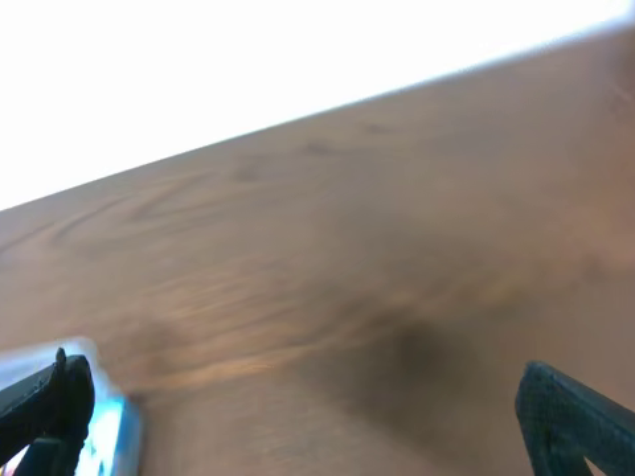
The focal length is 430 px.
In this picture, how far from the camera is pixel (269,241)? Round it.

43cm.

In this picture, how far from the camera is pixel (294,335)? Round it.

36cm.

In this picture, how far from the camera is pixel (144,315)? Round it.

41cm.

In this picture, how far from the camera is pixel (20,134)? Round it.

50cm.

